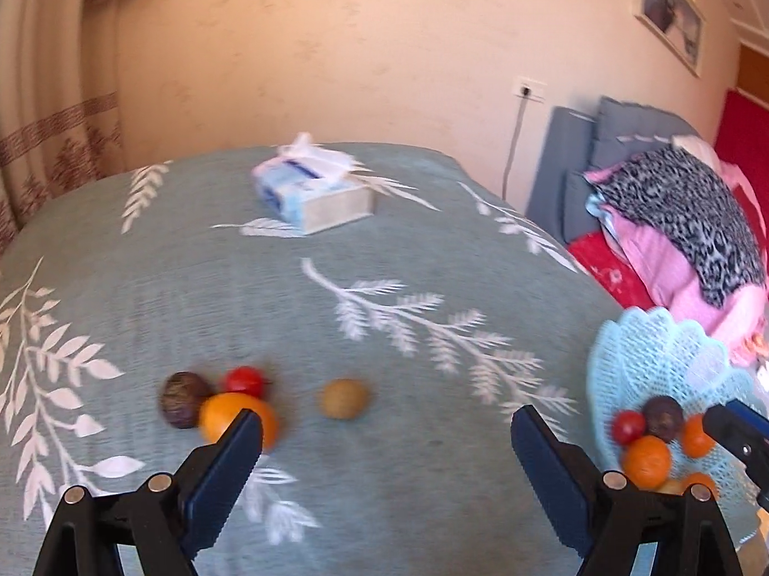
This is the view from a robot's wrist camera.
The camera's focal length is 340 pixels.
[request] With 12 o'clock as straight ahead, which is closer to the direction of the red tomato near (246, 381) for a viewer at the camera looking where it looks: 3 o'clock or 9 o'clock?
A) 9 o'clock
B) 3 o'clock
[reply] A)
[request] To slide the dark round fruit near (181, 399) to the horizontal centre of the photo, which way should it move, right or left?
A) left
B) right
[reply] B)
[request] To tow the dark round fruit near (181, 399) farther from the brown kiwi, which way should the robot drag it, left or right?
A) left
B) right
[reply] A)
[request] Which half of the photo could be discarded by mistake without losing the red tomato near (246, 381), left or right?
A) right
B) left
[reply] A)
